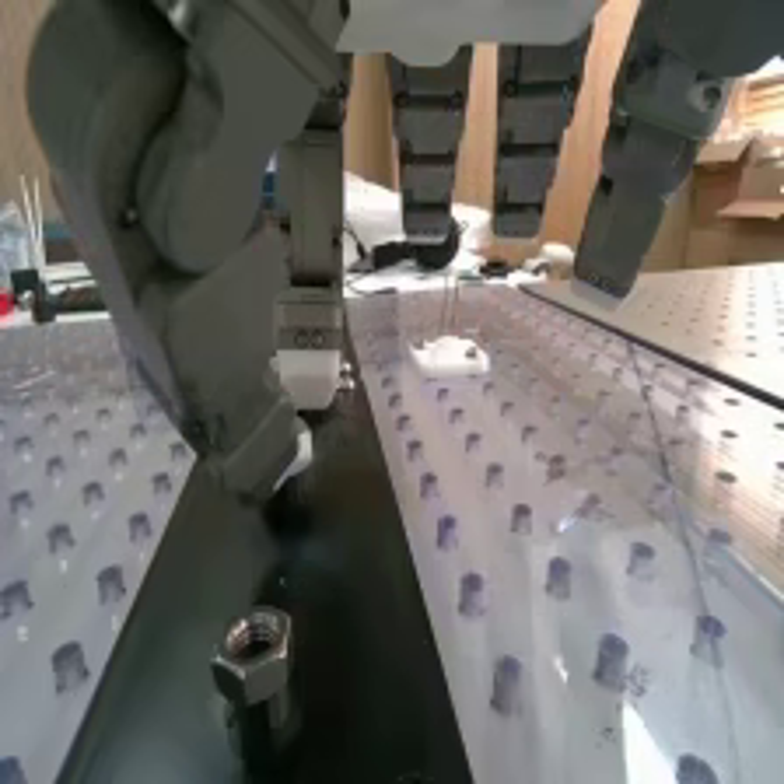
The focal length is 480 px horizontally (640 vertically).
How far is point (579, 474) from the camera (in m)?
0.17
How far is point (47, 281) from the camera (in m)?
1.20
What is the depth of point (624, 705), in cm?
9.6
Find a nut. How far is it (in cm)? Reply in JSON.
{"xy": [250, 663], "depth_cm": 7.9}
